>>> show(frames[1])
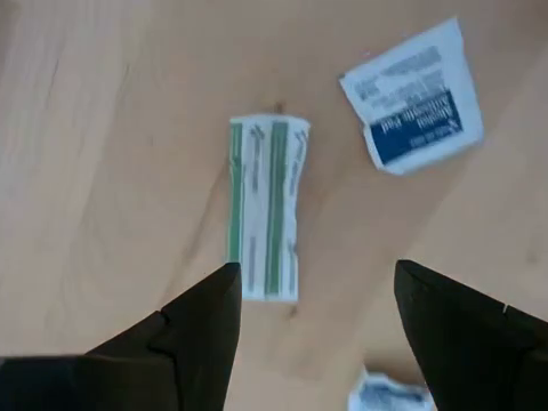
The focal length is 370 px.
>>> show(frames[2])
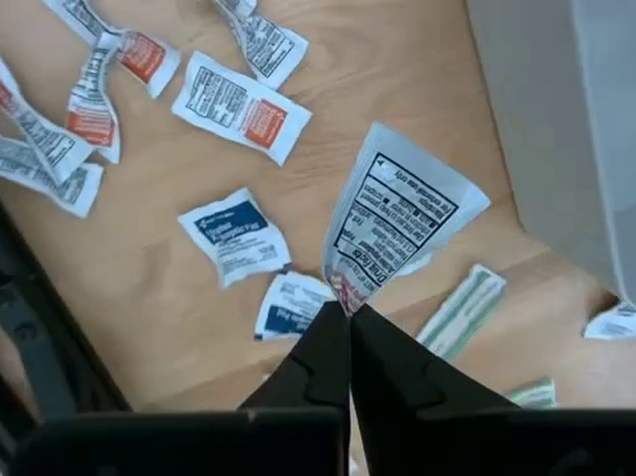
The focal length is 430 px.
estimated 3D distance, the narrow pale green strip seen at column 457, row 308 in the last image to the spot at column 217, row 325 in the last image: 15 centimeters
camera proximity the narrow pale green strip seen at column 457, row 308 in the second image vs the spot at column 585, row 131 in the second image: the spot at column 585, row 131 in the second image
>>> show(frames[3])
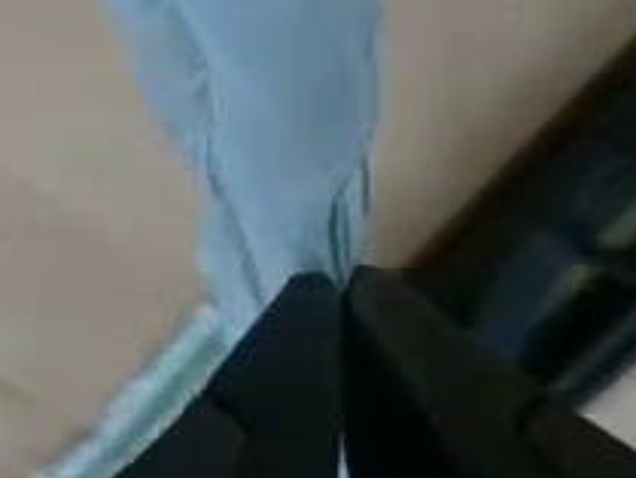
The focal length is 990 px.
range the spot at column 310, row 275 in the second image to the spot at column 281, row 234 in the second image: 3 centimeters
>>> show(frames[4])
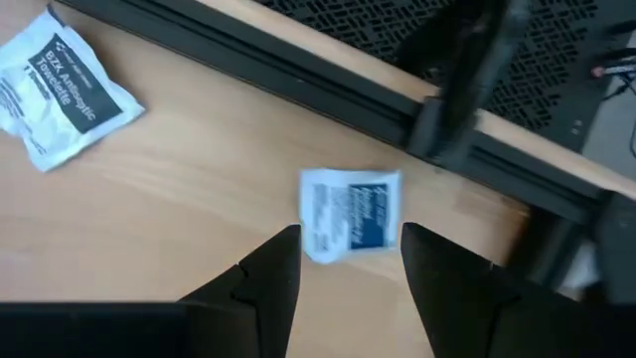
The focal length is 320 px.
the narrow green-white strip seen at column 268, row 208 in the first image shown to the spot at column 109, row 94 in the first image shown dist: 8 centimeters
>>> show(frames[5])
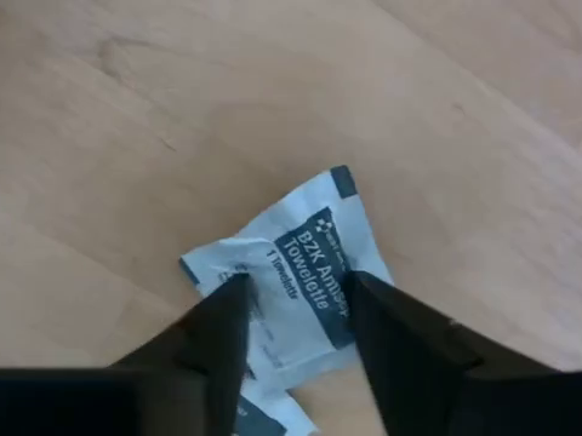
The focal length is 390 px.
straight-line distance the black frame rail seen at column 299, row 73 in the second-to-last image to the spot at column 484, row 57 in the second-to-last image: 7 centimeters
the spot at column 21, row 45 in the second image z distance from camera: 19 centimeters
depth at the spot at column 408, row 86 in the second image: 22 centimeters
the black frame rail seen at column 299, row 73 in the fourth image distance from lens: 14 centimeters
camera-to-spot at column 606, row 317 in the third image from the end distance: 31 centimeters
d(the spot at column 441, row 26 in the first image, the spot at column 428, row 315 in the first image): 11 centimeters
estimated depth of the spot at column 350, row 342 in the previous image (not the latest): 18 centimeters
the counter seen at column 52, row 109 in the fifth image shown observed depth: 9 centimeters
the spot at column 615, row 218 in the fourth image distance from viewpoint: 15 centimeters
